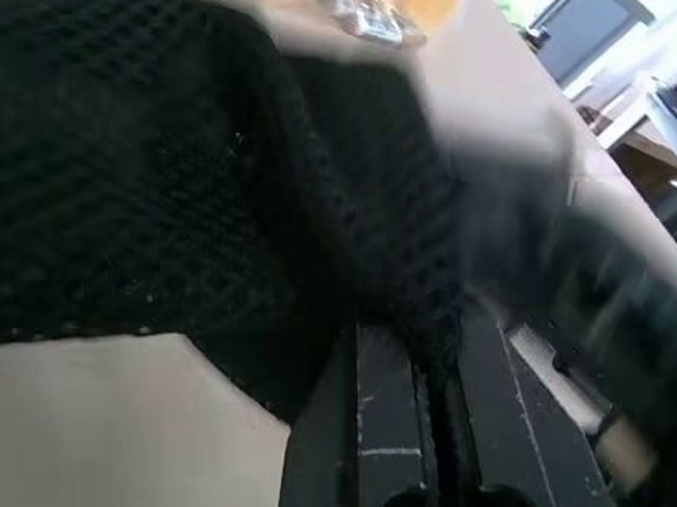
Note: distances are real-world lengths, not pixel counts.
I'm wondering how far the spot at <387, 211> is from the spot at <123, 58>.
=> approx. 4.6 centimeters
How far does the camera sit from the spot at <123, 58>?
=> approx. 9.0 centimeters
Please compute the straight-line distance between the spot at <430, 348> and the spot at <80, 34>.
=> approx. 7.0 centimeters
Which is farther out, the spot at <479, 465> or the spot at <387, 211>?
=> the spot at <387, 211>
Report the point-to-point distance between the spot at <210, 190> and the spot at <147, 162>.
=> approx. 0.9 centimeters
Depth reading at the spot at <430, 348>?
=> approx. 7.0 centimeters
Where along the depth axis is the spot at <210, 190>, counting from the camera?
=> approx. 8.4 centimeters
